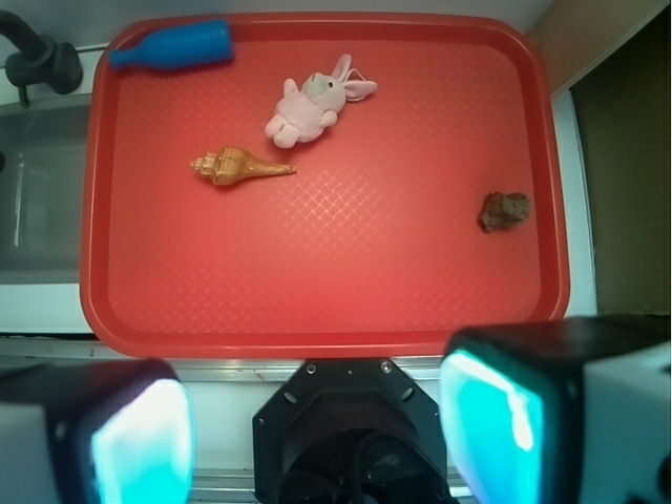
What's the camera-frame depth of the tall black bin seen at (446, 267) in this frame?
The camera can't see the tall black bin from here.

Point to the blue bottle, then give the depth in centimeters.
(173, 45), 28.5cm

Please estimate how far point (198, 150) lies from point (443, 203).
22.0cm

